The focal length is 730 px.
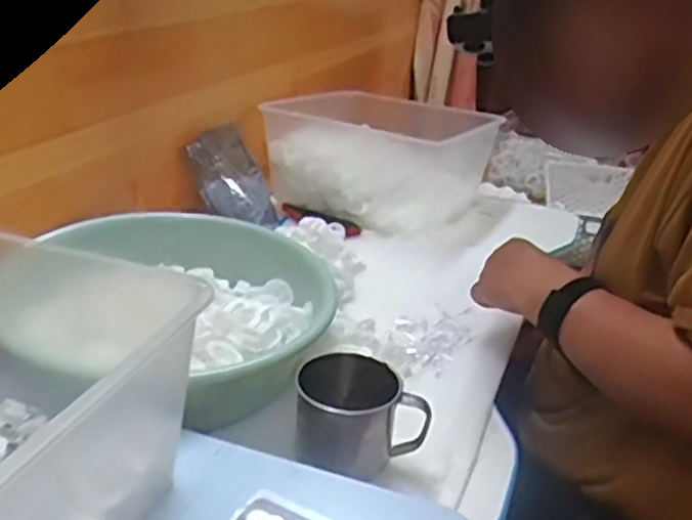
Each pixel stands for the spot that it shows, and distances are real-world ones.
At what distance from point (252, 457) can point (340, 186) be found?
1.827 feet

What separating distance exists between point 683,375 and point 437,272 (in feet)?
1.43

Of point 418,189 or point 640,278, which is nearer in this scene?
point 640,278

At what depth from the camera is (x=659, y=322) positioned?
556 millimetres

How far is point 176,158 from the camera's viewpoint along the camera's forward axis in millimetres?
880

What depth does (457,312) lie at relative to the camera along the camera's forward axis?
2.668 ft

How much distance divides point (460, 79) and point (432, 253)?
769mm

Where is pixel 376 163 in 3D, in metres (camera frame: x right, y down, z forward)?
(0.042, -0.133, 1.006)

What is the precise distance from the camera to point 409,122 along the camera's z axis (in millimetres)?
1165

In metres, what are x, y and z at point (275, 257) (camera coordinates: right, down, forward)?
(-0.070, -0.003, 0.731)

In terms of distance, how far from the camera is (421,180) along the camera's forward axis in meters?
1.01

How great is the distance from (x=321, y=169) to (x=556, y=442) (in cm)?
50.7

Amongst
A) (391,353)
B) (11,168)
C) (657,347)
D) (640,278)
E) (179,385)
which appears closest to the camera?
(179,385)

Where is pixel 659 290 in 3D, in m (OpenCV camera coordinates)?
(0.255, 0.025, 0.593)

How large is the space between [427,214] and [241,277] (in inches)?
14.32

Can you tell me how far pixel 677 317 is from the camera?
0.53 m

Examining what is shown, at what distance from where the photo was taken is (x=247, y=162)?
95.8 cm

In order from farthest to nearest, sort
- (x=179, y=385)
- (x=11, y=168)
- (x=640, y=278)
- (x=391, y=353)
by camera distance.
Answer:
1. (x=11, y=168)
2. (x=391, y=353)
3. (x=640, y=278)
4. (x=179, y=385)

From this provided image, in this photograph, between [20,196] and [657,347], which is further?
[20,196]

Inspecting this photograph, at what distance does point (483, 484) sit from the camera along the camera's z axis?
0.63 m

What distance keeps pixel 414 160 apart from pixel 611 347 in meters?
0.46

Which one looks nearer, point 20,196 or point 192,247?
point 192,247

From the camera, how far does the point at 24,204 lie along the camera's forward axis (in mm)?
876
